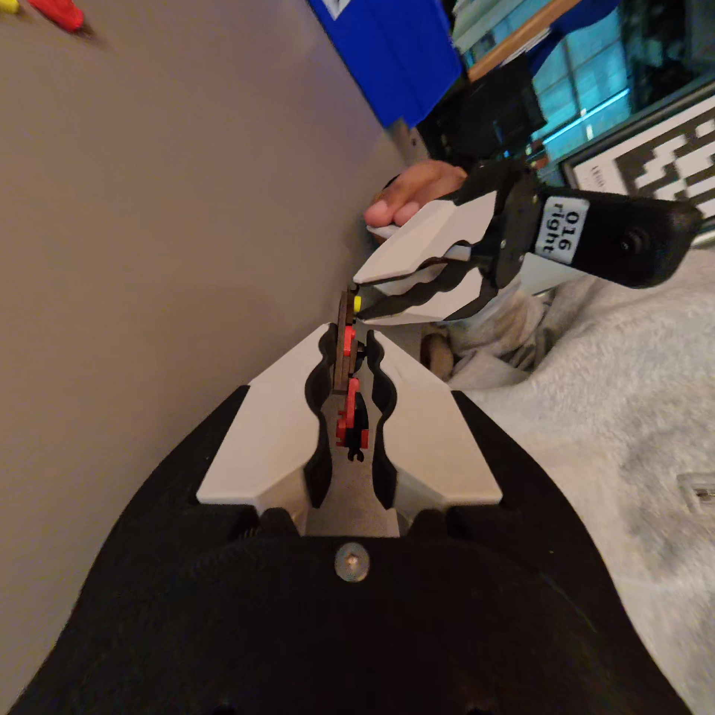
> what is distance of the surface at (492, 489) to the camera
Roughly 6.6 cm
> Which is nearer to us in this shot, the surface at (101, 40) or the surface at (67, 495)?
The surface at (67, 495)
> The surface at (294, 533) is how far from the camera?
Roughly 5.7 cm
> Is it more than 10 cm from the camera to the surface at (506, 229)? Reply YES or NO.
YES
